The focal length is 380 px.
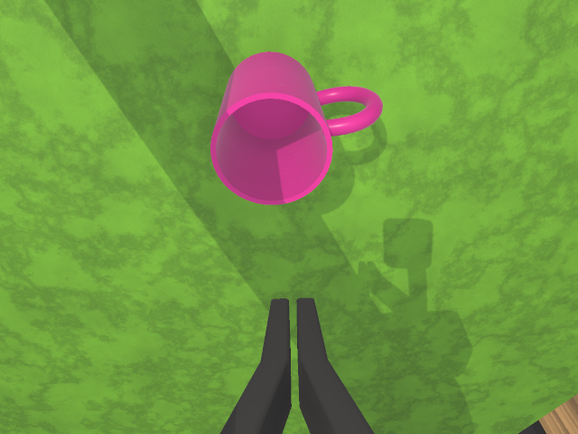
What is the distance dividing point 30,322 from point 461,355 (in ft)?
1.649

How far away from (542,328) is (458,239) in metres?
0.198

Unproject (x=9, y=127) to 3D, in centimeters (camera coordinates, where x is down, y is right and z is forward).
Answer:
(-6.7, -21.1, 28.8)

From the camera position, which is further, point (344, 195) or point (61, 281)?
point (61, 281)

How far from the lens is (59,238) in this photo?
1.144 ft

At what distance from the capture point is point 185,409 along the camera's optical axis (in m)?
0.521

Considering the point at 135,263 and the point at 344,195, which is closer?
the point at 344,195

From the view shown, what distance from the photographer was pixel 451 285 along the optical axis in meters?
0.408

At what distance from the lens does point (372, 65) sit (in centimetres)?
27.5

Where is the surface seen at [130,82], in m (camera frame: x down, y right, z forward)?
(-0.096, -0.113, 0.274)

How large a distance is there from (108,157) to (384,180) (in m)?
0.228

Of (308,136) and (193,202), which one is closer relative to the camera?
(308,136)

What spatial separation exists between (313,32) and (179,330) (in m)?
0.334

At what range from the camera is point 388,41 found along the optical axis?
0.266m

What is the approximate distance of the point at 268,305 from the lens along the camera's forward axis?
0.412 metres

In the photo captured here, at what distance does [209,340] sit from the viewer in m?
0.441

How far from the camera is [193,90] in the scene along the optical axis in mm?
279
